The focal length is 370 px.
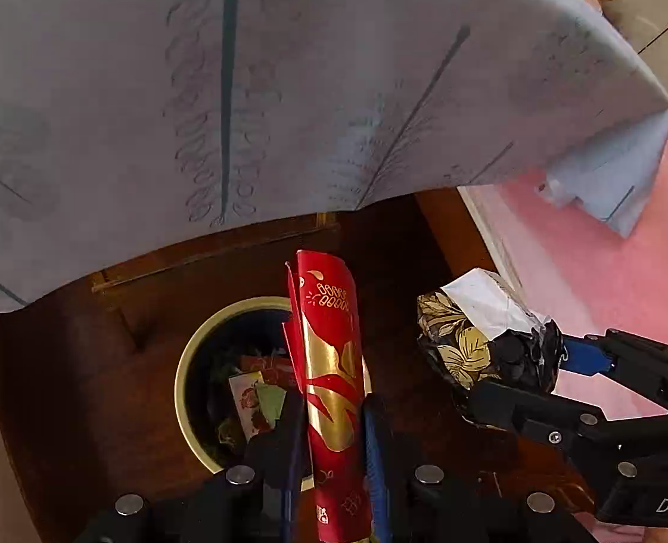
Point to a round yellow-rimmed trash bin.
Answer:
(193, 378)

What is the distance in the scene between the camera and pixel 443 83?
0.134m

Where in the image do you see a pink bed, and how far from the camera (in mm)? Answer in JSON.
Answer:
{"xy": [616, 277], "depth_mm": 359}

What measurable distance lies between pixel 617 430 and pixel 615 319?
0.393 metres

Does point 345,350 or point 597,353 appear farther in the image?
point 597,353

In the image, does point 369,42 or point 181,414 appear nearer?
point 369,42

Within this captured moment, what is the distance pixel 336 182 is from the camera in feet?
0.615

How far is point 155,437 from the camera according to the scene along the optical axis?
54.2 cm

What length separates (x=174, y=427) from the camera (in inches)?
22.03

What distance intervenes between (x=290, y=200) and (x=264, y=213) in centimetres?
1.5

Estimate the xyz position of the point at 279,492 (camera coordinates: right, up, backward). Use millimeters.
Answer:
(-11, -45, -64)

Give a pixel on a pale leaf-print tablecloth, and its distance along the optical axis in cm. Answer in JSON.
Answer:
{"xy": [229, 86], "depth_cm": 9.9}

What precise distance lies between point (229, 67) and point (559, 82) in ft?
0.532

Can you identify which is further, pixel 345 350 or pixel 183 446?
pixel 183 446

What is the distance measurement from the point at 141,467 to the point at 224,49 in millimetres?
663

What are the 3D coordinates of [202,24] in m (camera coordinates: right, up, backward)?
(-0.033, 0.064, -0.073)

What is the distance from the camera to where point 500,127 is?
182 mm

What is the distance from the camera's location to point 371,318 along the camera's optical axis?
0.739 meters

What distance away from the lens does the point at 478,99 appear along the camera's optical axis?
150mm

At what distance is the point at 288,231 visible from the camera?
2.054 feet
